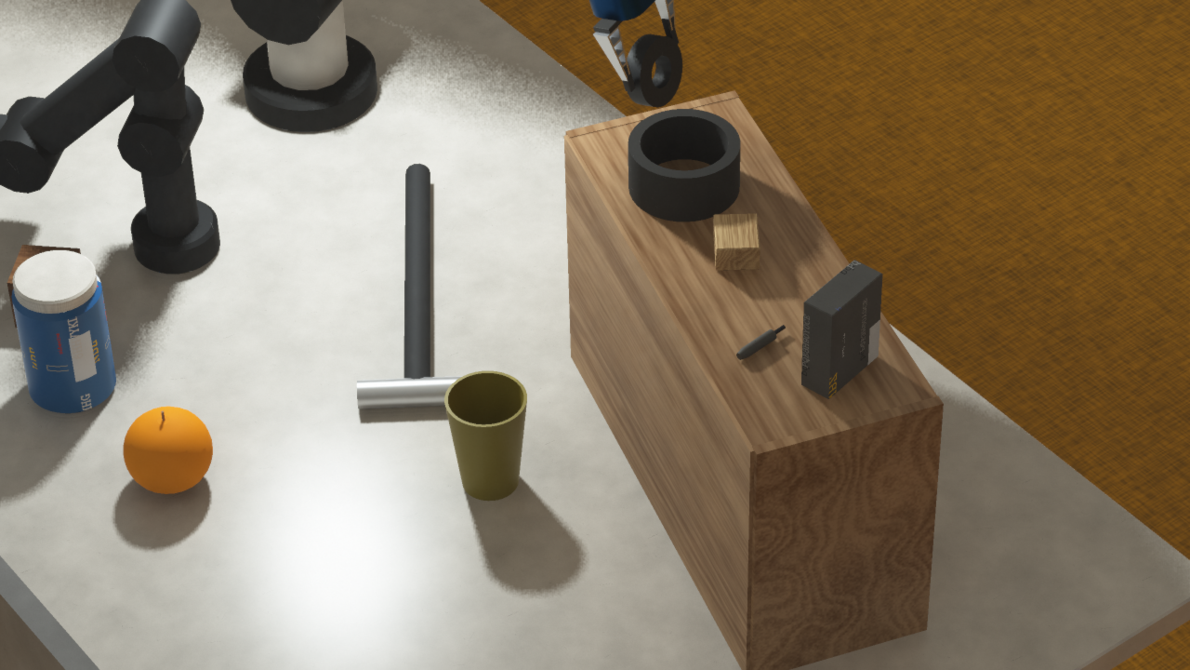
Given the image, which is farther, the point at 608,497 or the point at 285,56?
the point at 285,56

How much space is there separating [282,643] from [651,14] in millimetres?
1999

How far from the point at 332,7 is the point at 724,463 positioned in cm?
82.2

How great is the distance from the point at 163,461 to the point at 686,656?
1.647ft

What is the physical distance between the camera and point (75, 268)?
2924mm

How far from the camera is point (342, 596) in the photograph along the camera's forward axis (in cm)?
280.2

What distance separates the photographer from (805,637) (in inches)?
106.62

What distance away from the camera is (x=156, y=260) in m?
3.117

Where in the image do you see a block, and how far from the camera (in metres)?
(736, 242), 2.702 metres

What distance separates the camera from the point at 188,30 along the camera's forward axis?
298.3 cm

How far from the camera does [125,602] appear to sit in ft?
9.188

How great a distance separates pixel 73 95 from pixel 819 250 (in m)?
0.761

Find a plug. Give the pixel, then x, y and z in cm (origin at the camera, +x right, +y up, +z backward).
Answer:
(759, 343), at (13.4, -0.7, -263.0)

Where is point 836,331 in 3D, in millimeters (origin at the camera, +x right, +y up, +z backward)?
(191, 3, -2547)

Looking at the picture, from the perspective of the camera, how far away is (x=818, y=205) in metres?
4.263

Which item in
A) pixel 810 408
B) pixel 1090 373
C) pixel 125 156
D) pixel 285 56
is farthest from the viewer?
pixel 1090 373

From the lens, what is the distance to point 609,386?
2.919 metres

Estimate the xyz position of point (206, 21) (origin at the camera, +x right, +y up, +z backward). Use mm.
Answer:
(-416, 336, -3442)

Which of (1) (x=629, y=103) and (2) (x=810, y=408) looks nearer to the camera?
(2) (x=810, y=408)
